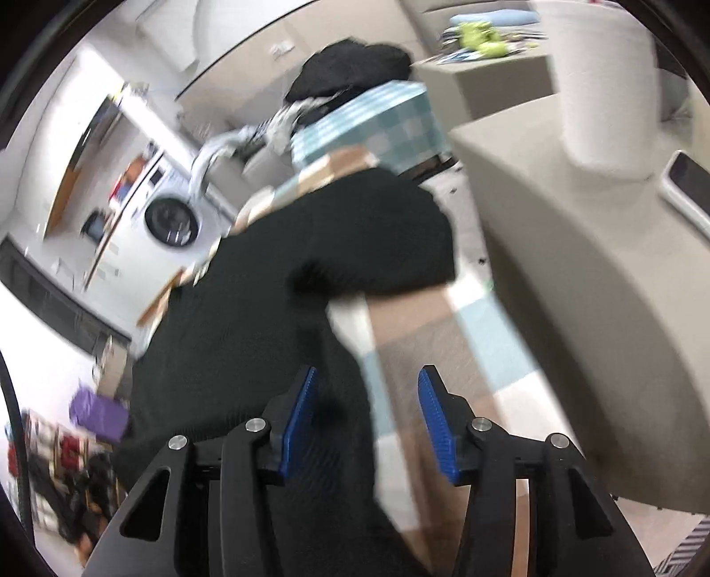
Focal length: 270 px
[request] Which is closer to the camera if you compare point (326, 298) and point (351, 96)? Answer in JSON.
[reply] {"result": "point (326, 298)"}
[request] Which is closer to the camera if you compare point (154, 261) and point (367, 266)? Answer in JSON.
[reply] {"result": "point (367, 266)"}
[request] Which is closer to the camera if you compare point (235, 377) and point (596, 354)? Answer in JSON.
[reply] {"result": "point (596, 354)"}
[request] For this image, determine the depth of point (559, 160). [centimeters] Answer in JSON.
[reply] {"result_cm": 12.7}
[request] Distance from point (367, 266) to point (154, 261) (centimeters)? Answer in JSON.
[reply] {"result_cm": 249.8}
